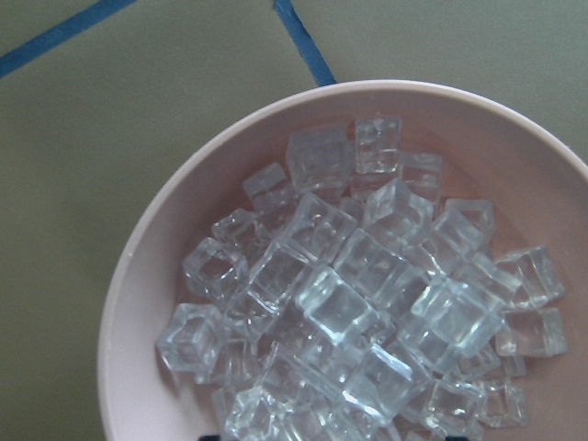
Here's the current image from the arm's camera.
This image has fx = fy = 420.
Q: Is the pink bowl near (503,160)'s pixel x-coordinate greater than half the image width?
A: yes
Q: Taking min over x of the image's centre point and the ice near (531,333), which would be picked, the object or the centre?
A: the centre
